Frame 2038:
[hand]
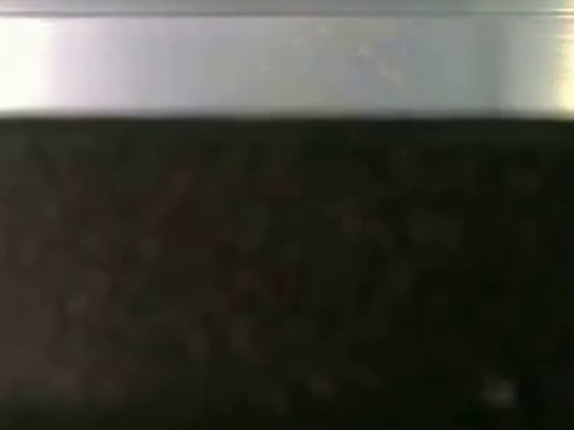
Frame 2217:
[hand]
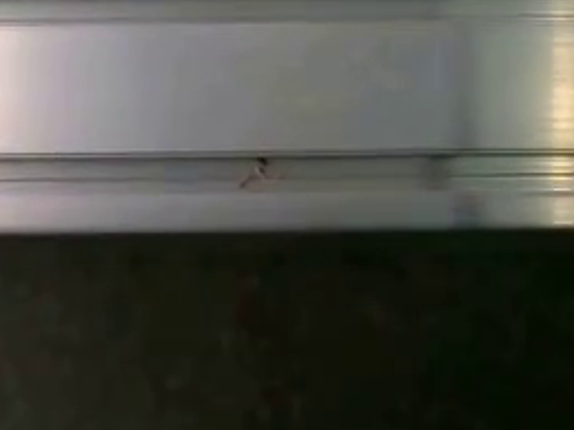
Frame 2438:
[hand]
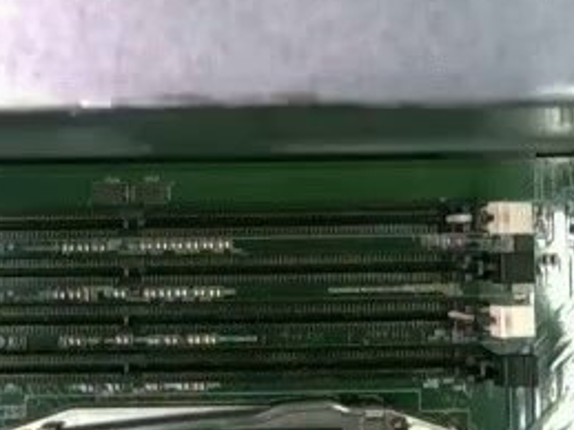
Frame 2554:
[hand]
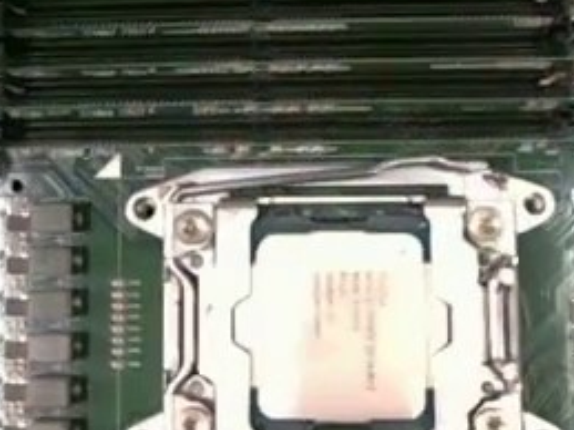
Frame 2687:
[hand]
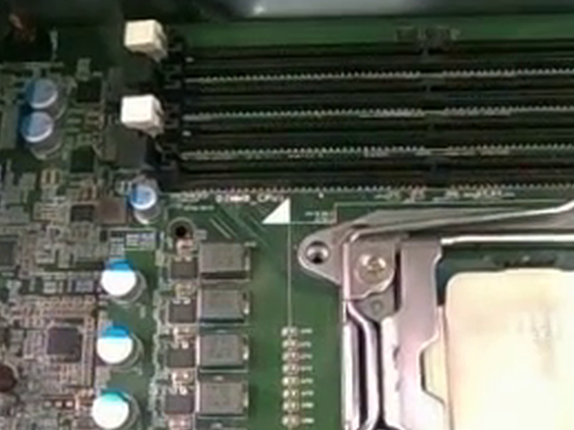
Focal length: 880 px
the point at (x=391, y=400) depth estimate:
189 mm.
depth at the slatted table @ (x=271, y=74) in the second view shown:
204 mm.
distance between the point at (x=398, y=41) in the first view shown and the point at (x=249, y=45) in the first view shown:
34 mm.
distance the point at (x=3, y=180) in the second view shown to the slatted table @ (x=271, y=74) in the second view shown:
67 mm.
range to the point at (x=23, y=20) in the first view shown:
197 mm.
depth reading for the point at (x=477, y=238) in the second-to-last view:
207 mm.
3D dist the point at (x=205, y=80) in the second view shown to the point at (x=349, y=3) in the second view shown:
38 mm.
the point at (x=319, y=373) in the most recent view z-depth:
197 mm.
